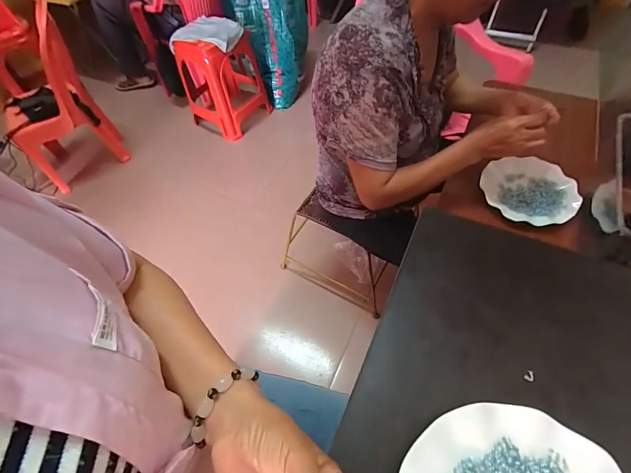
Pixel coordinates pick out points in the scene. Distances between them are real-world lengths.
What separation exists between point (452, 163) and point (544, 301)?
0.327 meters

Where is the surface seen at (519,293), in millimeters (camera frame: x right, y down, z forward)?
(222, 62, 350)

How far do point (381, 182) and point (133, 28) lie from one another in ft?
5.246

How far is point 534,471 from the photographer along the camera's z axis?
25.3cm

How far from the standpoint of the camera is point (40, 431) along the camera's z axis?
0.161 m

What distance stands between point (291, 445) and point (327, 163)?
25.42 inches

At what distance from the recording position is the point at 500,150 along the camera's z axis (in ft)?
1.893

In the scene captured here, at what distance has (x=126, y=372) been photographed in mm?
201

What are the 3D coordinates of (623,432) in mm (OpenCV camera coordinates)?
(264, 168, 275)

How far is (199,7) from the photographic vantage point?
1.436 m

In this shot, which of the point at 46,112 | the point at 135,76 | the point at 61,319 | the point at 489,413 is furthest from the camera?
the point at 135,76

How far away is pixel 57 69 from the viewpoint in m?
1.223

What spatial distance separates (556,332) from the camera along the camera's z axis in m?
0.326

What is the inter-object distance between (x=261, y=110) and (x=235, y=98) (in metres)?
0.165

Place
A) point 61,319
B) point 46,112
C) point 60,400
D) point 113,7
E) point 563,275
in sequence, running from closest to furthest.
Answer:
point 60,400
point 61,319
point 563,275
point 46,112
point 113,7

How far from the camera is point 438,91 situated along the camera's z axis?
0.676 meters

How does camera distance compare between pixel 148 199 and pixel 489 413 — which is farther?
pixel 148 199

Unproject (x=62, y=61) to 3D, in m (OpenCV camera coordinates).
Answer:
(-0.977, -0.677, 1.242)

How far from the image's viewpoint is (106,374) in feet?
0.617

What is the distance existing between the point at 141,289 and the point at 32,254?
128 mm

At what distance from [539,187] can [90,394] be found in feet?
2.583

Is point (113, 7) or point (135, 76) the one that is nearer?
point (113, 7)

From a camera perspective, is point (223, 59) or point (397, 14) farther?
point (223, 59)
